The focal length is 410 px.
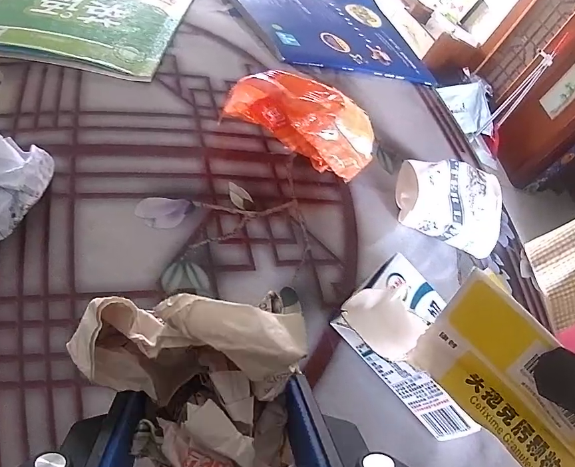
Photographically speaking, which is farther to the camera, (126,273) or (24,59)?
(24,59)

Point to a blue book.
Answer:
(331, 28)

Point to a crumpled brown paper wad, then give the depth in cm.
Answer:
[195,364], 9.8 cm

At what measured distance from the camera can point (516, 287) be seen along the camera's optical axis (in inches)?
14.05

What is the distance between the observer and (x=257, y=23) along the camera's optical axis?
0.390 metres

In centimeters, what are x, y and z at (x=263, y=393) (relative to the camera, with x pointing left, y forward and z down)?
(0.5, 9.9, 4.1)

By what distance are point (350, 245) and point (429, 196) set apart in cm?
7.0

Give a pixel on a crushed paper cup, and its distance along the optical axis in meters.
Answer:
(448, 205), 0.292 meters

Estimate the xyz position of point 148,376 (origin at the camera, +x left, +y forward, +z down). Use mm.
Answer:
(35, 95, 36)

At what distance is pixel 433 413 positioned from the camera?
219mm

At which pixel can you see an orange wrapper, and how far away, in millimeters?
(301, 115), 238 millimeters

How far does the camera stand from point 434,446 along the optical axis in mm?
229

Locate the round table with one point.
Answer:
(82, 238)

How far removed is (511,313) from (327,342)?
0.123 m

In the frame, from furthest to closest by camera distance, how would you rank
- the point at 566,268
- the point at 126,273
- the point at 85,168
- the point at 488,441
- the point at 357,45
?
the point at 566,268 > the point at 357,45 > the point at 488,441 > the point at 85,168 > the point at 126,273

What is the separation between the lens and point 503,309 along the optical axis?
136mm

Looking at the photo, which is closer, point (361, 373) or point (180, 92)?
point (361, 373)

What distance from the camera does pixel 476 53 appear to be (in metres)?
2.300

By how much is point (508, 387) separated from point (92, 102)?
0.982 ft

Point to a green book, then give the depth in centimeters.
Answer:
(88, 12), 29.8 centimeters

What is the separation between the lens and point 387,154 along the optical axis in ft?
1.199

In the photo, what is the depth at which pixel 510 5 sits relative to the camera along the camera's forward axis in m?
2.053

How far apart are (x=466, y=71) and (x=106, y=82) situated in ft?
8.054
